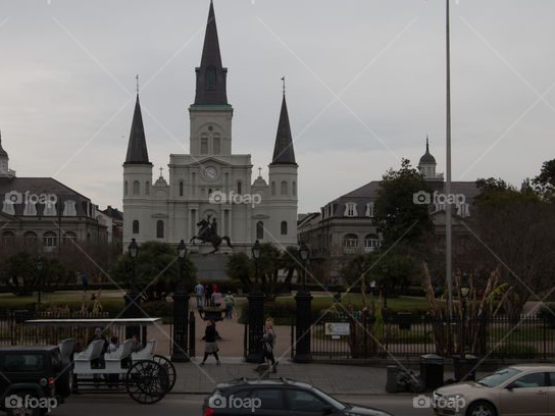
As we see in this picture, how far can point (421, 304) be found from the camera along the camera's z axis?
5023 centimetres

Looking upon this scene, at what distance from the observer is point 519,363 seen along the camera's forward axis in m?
23.3

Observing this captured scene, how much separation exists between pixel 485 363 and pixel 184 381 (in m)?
9.29

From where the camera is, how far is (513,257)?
44621 millimetres

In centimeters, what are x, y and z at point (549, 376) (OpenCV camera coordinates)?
(523, 327, 1531)

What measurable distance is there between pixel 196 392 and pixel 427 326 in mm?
17593

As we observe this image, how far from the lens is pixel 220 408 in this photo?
12.5m

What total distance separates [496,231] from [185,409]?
34.6m

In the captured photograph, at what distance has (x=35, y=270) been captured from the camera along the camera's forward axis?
52.1 meters

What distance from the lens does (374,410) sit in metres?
13.2

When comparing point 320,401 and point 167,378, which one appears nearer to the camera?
point 320,401

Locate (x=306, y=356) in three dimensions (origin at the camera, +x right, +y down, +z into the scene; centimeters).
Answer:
(89, 463, 2405)

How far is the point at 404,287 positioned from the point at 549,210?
14.2 metres

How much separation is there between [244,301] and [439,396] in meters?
34.5

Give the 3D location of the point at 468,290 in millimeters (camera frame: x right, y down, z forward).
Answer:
(7028, 3044, 29059)

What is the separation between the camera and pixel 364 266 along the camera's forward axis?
184 ft

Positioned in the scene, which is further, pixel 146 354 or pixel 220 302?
pixel 220 302

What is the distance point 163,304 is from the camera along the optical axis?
36855mm

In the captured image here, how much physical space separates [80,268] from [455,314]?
152 feet

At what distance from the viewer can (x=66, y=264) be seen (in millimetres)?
66272

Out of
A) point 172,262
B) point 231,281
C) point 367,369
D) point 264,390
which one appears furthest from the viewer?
point 231,281

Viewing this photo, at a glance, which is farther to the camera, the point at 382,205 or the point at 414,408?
the point at 382,205

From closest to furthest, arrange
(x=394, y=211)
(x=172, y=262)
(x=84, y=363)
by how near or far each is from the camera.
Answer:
(x=84, y=363) → (x=172, y=262) → (x=394, y=211)
